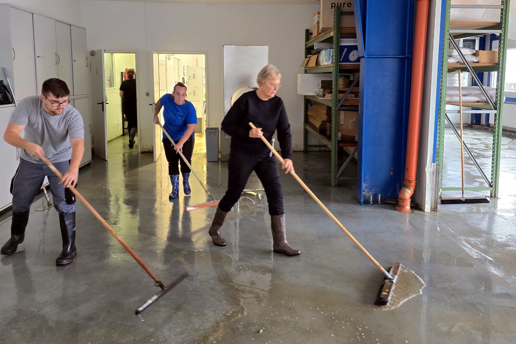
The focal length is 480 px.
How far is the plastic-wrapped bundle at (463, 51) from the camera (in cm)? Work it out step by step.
Opposite edges: (448, 51), (475, 51)
True size: about 34.8 cm
Size in pixels = 475 - 448 = 27 px
Distance = focal length * true size / size in pixels = 480 * 34.8 / 27 = 618.7 cm
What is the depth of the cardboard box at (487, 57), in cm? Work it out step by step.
Opposite edges: (472, 54), (498, 54)
True size: about 32.9 cm
Size in pixels = 498 - 472 = 26 px
Distance = focal length * true size / size in pixels = 480 * 32.9 / 26 = 607.4 cm
